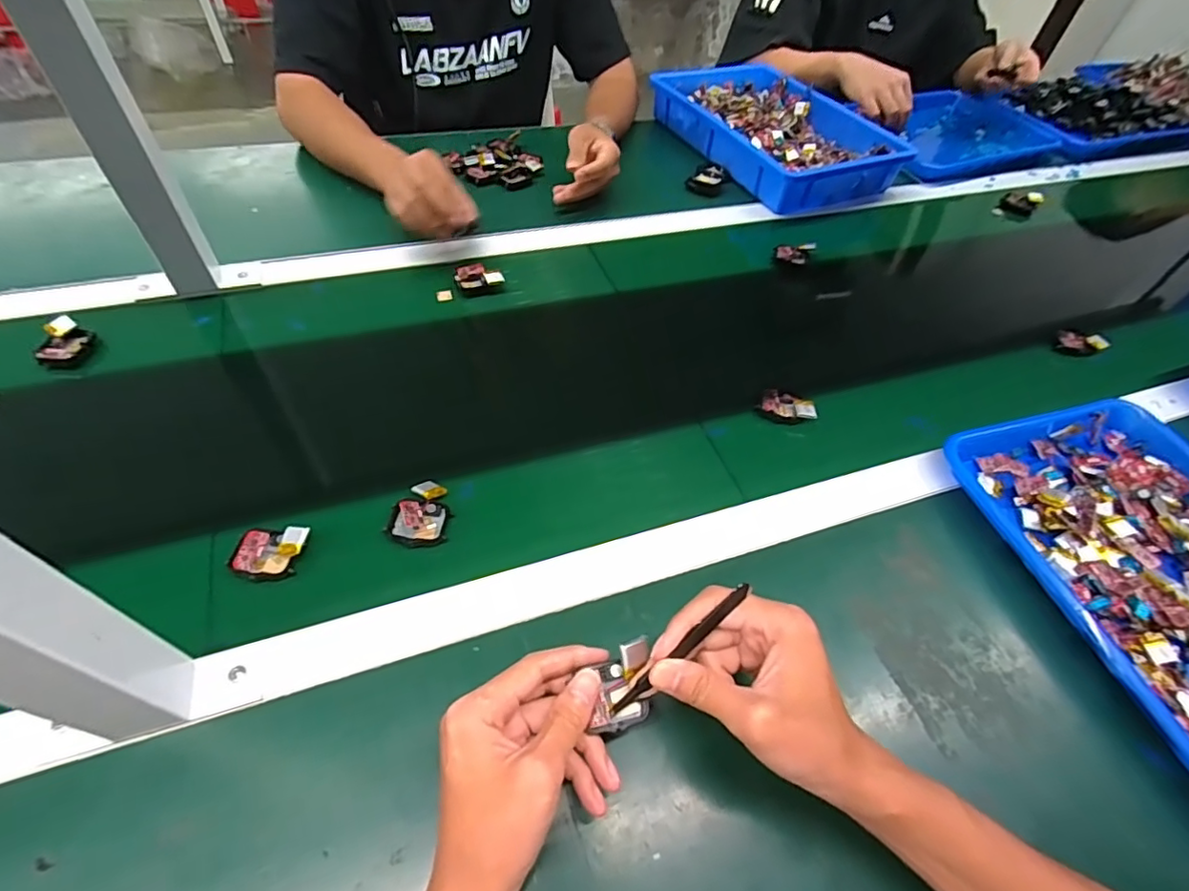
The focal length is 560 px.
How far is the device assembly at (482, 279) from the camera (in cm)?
63.3
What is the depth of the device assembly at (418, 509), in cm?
44.3
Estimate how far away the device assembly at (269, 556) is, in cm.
41.1
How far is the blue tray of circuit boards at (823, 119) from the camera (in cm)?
89.3
